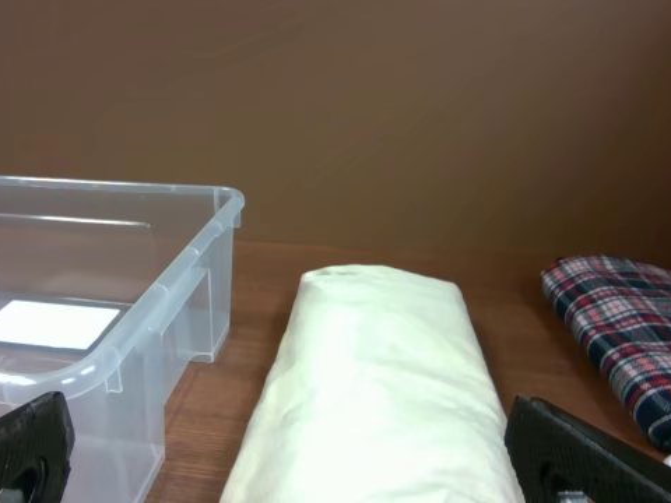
Dragging the plaid to the left in the image: toward the centre or away from the centre?
A. away from the centre
B. toward the centre
=> B
If I widen the canvas only on the side where the plaid lies relative to the gripper, do I extend the right or left edge?
A. right
B. left
=> A
